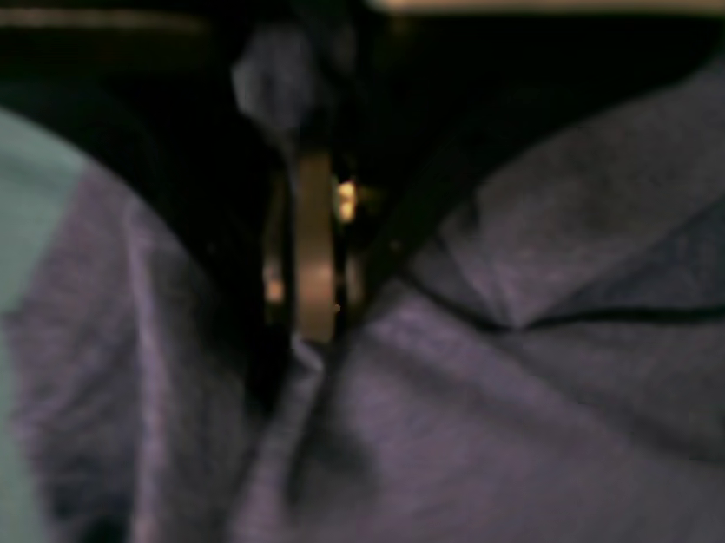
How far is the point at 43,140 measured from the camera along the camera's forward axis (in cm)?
10.7

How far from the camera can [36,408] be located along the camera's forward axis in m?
0.105

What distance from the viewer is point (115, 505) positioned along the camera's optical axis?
11.2cm

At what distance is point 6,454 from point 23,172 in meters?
0.069

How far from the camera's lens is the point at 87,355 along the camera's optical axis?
0.356 feet

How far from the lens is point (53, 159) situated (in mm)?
108

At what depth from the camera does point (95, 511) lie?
11.0cm

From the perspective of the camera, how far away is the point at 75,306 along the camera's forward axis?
0.355ft

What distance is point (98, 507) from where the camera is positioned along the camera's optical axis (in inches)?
4.35

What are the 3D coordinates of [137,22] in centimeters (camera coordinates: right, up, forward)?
(-1.8, 2.0, 3.6)

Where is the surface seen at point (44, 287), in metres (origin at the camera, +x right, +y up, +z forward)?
(-0.079, -0.004, 0.106)

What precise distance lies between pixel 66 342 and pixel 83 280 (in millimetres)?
16

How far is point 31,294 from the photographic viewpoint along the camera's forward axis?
10.5cm

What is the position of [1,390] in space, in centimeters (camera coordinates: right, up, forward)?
(-8.7, -2.9, 10.2)

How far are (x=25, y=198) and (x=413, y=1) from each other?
0.365 ft
